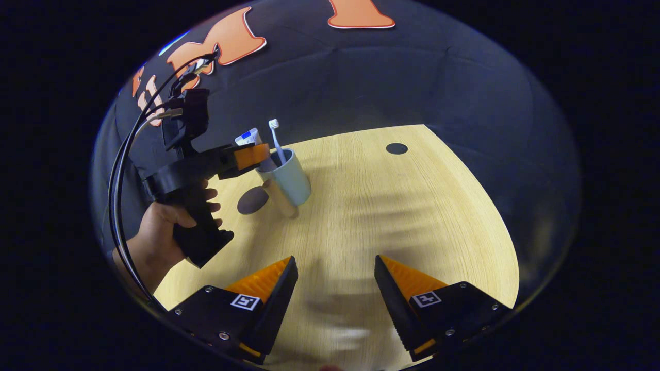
pixel (336,68) distance from viewpoint ... 11.8 inches
point-to-point distance pixel (336,68)–pixel (363,97) ... 4.6 inches
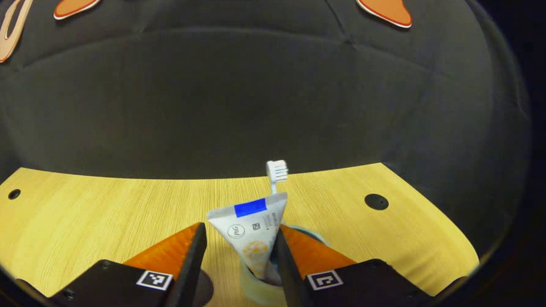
pixel (196,172) distance from viewpoint ... 14.6 inches
point-to-point distance pixel (319,68)–pixel (330,161) ... 9.0 inches
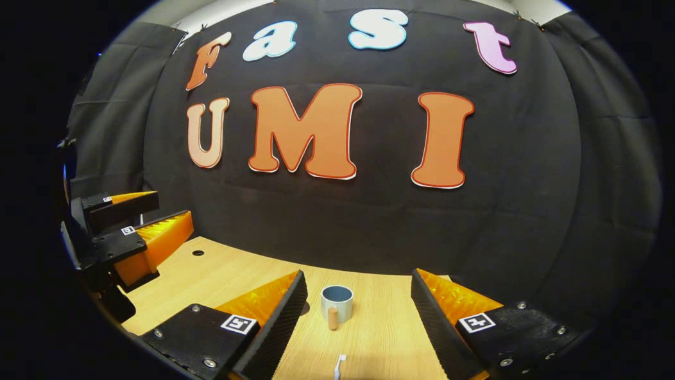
pixel (340,167) distance from viewpoint ... 23.9 inches
point-to-point distance pixel (340,167)–pixel (339,38) ... 20.4 inches
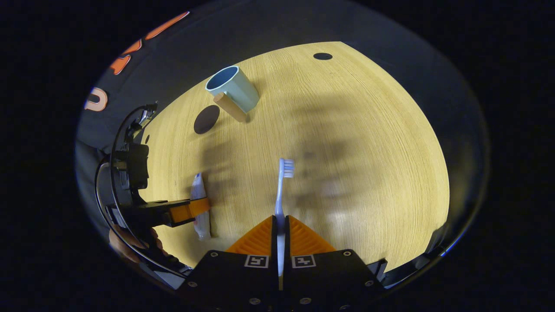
pixel (338,206) distance from viewpoint ... 6.8 inches
point-to-point distance pixel (336,232)–pixel (234,240) ... 6.8 inches
